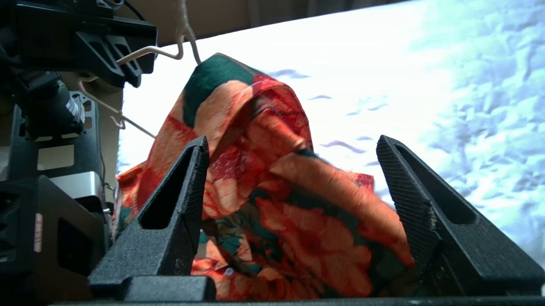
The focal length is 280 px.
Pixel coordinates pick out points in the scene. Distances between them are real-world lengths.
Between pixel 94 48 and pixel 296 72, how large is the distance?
48.8 cm

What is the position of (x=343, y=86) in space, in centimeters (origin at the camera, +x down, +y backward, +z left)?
(-16.1, -64.4, -16.8)

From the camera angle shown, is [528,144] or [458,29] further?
[458,29]

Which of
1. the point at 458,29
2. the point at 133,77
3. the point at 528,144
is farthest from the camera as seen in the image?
the point at 458,29

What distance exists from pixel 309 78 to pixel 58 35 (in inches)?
19.90

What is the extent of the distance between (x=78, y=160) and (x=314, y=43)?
1.982 ft

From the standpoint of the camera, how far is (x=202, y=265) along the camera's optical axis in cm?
46.8

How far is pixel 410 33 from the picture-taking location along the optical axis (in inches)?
27.81

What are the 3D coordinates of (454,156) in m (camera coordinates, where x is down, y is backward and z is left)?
(0.003, -0.563, -0.378)

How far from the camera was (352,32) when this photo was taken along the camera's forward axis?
0.711 meters

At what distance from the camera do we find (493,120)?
59.4 cm

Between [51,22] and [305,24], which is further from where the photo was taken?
[305,24]

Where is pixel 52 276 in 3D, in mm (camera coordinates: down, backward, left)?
(132, -296, 238)

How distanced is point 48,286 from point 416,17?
0.914 m

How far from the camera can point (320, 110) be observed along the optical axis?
617 mm

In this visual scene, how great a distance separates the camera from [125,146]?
60.4 cm

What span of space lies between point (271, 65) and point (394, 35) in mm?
336

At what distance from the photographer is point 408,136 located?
586 millimetres

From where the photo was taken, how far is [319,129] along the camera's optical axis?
0.594m

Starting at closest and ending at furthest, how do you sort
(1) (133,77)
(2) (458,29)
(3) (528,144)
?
(1) (133,77), (3) (528,144), (2) (458,29)

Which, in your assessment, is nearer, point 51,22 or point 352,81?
point 51,22

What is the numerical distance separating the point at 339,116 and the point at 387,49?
0.796 feet

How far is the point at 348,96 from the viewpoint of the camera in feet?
2.070
